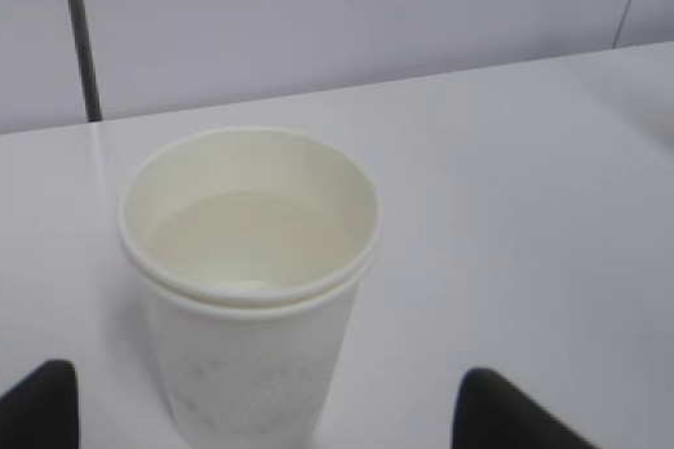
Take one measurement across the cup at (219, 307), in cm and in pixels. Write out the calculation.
True size ≈ 10.1 cm
Opposite edges: (178, 430), (280, 130)
Size in pixels = sqrt((280 - 178)^2 + (430 - 130)^2) = 317 px
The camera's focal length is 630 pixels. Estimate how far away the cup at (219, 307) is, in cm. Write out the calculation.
Depth = focal length * true size / size in pixels = 630 * 10.1 / 317 = 20.1 cm
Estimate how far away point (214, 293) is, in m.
0.146
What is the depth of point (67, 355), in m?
0.233
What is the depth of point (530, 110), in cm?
39.3
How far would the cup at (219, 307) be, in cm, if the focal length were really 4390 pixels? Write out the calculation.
Depth = focal length * true size / size in pixels = 4390 * 10.1 / 317 = 139.9 cm
